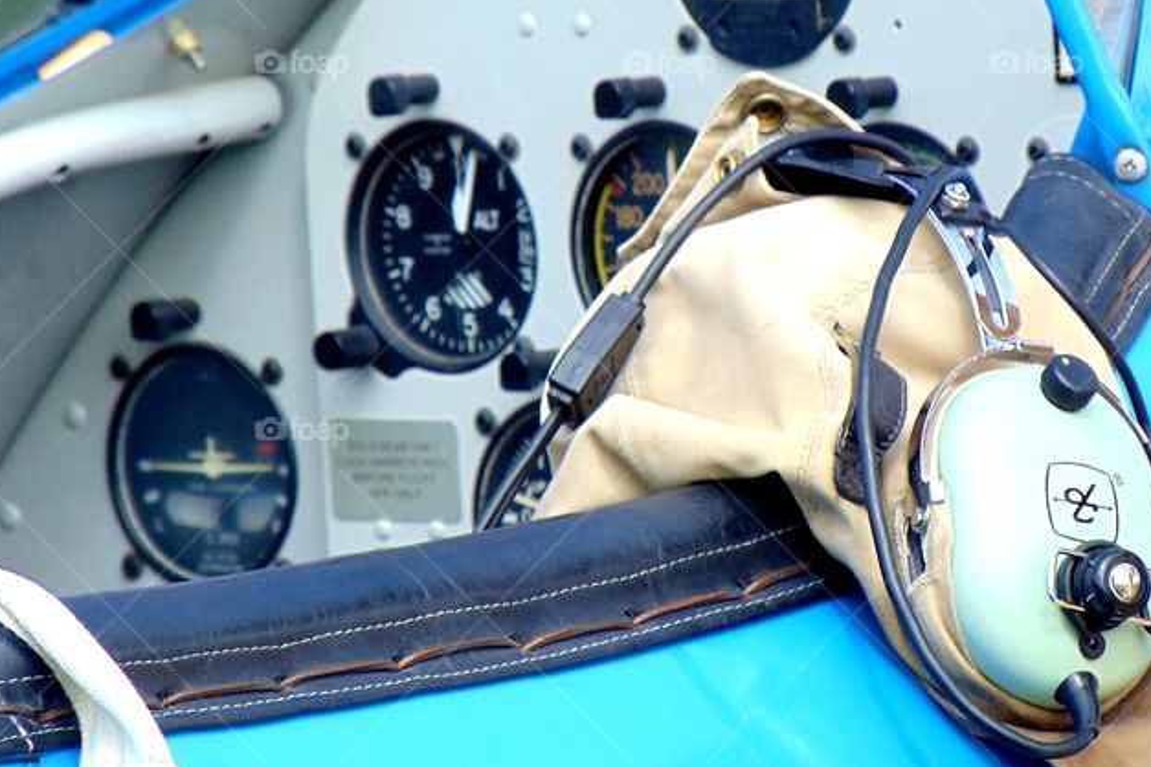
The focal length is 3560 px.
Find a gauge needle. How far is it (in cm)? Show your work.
Pixel: (206, 463)
Opposite edges: (138, 465), (270, 465)
Size in pixels = 270 - 138 = 132 px
True size ≈ 4.7 cm
Depth = focal length · true size / size in pixels = 3560 · 4.7 / 132 = 126.8 cm
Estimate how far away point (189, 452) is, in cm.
125.8
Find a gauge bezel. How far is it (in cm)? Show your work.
Pixel: (362, 259)
Opposite edges: (406, 123), (435, 371)
Size in pixels = √((435 - 406)² + (371 - 123)²) = 250 px
True size ≈ 8.4 cm
Depth = focal length · true size / size in pixels = 3560 · 8.4 / 250 = 119.6 cm
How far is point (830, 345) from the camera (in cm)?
78.8
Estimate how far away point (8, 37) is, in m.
1.14
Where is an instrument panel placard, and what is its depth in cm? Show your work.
Pixel: (397, 470)
Opposite edges: (333, 463), (461, 479)
Size in pixels = √((461 - 333)² + (479 - 463)²) = 129 px
True size ≈ 4.4 cm
Depth = focal length · true size / size in pixels = 3560 · 4.4 / 129 = 121.4 cm
